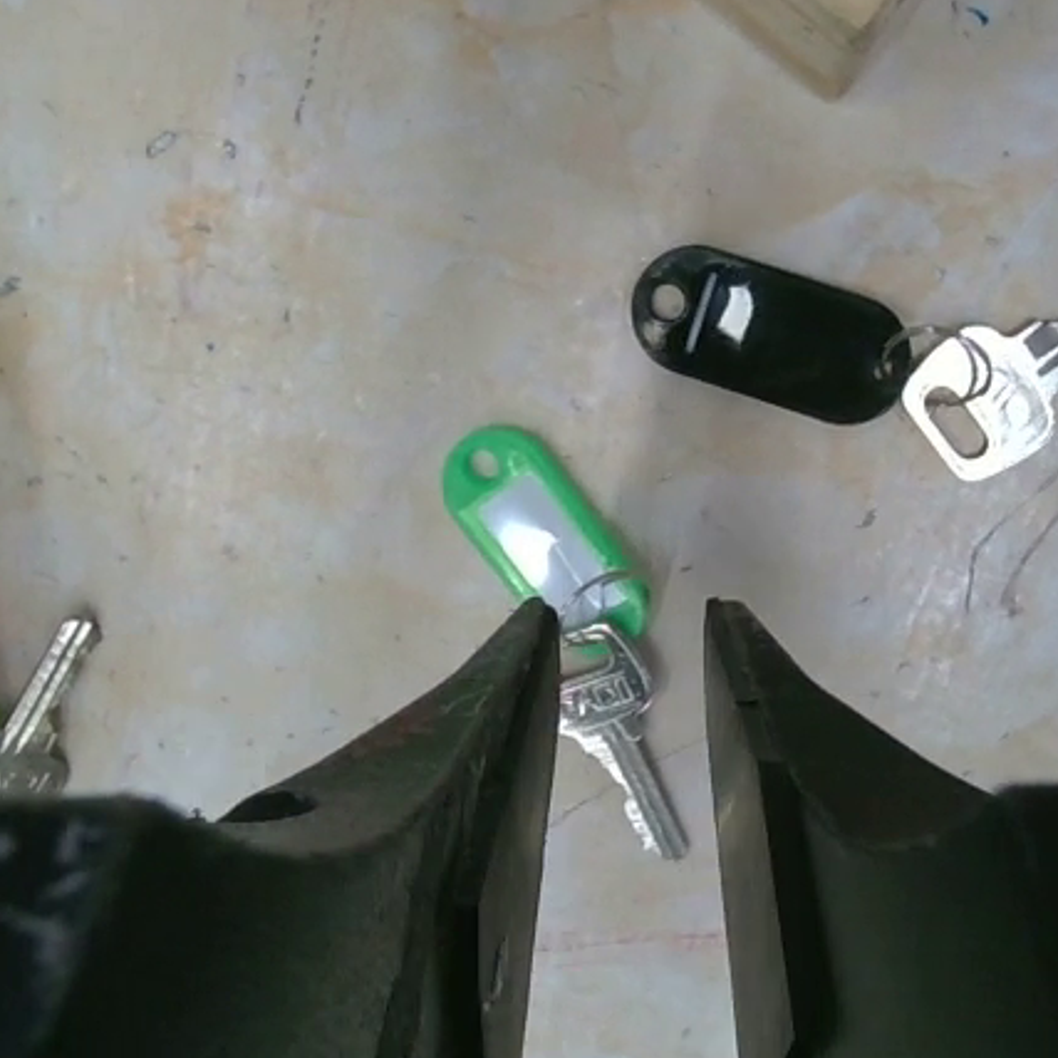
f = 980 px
If the camera were centred on the green tag at pixel (x=509, y=494) and should pan to centre the silver key at pixel (x=1004, y=377), which pan direction would be an error, left or right?
[A] left [B] right
Answer: A
If the green tag at pixel (x=509, y=494) tows the silver key at pixel (x=1004, y=377) behind it, which way is the pair heading in the image, right or left?
[A] left [B] right
Answer: A
